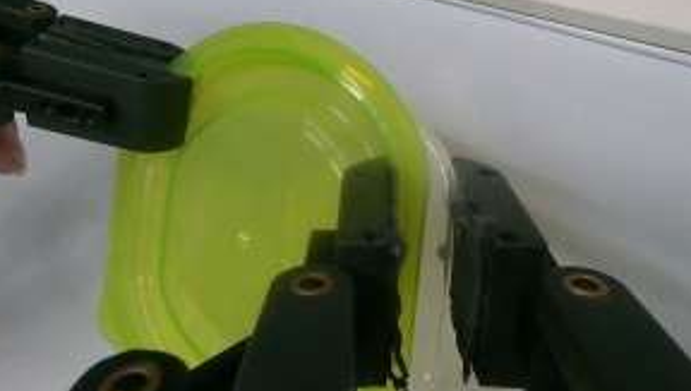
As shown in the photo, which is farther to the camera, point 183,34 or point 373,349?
point 183,34

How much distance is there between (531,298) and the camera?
7.6 cm

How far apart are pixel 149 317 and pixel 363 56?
14.9 centimetres

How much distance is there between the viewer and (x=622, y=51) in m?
0.19

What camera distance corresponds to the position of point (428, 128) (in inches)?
8.16

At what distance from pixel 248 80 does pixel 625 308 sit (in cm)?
11.6

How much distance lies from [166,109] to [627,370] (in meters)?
0.11

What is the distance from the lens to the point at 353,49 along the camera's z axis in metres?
0.25

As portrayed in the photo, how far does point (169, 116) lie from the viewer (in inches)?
4.94

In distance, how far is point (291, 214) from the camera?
13.1cm

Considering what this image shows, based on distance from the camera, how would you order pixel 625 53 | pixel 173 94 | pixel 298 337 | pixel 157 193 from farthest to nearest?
pixel 625 53 > pixel 157 193 > pixel 173 94 > pixel 298 337

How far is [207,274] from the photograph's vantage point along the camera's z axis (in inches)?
5.44

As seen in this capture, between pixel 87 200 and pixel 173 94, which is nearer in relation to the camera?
pixel 173 94

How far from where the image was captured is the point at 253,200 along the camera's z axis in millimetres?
138

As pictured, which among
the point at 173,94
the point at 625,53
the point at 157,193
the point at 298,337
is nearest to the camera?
the point at 298,337

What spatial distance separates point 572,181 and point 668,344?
12.4 centimetres

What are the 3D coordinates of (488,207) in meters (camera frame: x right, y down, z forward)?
(0.024, 0.002, 0.085)

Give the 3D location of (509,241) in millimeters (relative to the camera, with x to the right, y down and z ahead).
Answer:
(25, 7, 78)

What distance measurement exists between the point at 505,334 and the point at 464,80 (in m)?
0.15

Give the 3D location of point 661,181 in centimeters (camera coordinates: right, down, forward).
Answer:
(10.1, -0.5, 16.2)

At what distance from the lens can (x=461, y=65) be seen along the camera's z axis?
216 millimetres

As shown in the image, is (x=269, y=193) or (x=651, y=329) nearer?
(x=651, y=329)

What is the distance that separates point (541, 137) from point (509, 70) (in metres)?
0.04
